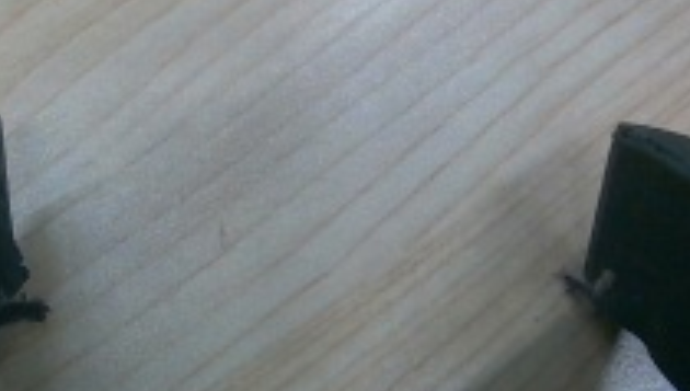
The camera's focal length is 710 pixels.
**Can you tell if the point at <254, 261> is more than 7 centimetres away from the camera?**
yep

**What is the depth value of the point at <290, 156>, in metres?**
0.126 metres

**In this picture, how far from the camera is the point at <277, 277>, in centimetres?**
11.9 centimetres

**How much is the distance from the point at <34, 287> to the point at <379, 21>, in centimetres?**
7.9 centimetres

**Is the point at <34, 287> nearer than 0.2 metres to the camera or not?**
yep

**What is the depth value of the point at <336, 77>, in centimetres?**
13.1 centimetres

